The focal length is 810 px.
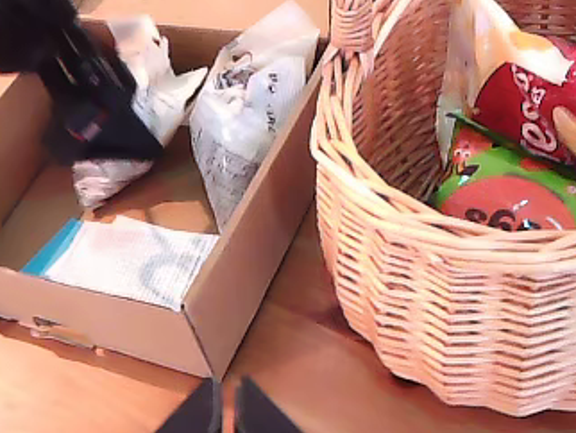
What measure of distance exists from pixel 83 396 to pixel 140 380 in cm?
3.2

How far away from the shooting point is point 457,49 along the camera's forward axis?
0.40 m

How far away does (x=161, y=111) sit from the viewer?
1.566ft

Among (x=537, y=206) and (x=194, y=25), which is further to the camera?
(x=194, y=25)

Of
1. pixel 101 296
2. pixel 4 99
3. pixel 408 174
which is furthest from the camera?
pixel 4 99

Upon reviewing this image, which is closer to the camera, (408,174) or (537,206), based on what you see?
(537,206)

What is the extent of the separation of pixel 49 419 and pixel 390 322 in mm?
192

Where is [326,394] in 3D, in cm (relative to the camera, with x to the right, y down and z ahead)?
(1.9, 8.7, 39.6)

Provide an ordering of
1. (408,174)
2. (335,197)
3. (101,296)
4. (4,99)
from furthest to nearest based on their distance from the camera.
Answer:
(4,99)
(408,174)
(101,296)
(335,197)

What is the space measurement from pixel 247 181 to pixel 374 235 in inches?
5.96

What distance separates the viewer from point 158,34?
1.676ft

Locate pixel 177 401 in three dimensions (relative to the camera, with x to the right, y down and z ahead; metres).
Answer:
(-0.056, 0.094, 0.407)

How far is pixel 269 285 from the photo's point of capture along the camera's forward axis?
0.44 meters

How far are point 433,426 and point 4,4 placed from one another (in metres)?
0.28

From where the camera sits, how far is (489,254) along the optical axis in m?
0.29

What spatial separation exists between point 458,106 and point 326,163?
10.8cm

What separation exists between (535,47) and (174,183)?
23.4 centimetres

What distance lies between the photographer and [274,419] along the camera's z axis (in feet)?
0.36

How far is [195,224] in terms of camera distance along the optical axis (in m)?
0.48

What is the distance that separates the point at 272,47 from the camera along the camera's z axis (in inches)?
18.42

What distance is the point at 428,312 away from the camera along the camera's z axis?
0.32m

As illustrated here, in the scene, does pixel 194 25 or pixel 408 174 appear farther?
pixel 194 25

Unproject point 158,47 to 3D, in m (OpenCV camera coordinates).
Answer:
(-0.082, -0.106, 0.506)
